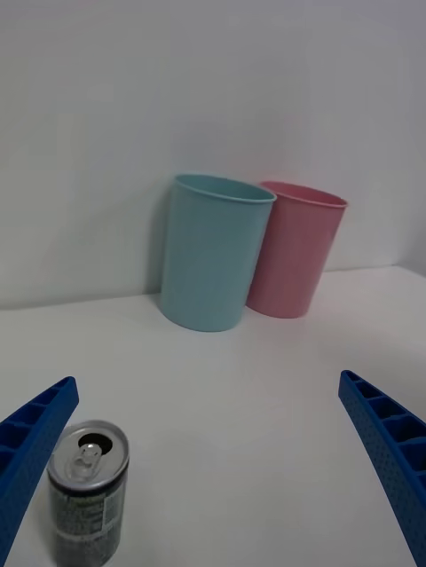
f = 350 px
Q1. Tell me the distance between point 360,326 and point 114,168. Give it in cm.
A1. 52.5 centimeters.

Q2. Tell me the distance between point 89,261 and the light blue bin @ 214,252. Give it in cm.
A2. 21.1 centimeters.

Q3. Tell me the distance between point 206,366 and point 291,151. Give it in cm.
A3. 43.7 centimeters.

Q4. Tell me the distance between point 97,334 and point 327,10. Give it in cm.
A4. 64.4 centimeters.

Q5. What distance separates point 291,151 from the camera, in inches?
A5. 26.1 inches.

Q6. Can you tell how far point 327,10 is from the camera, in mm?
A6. 577 millimeters.

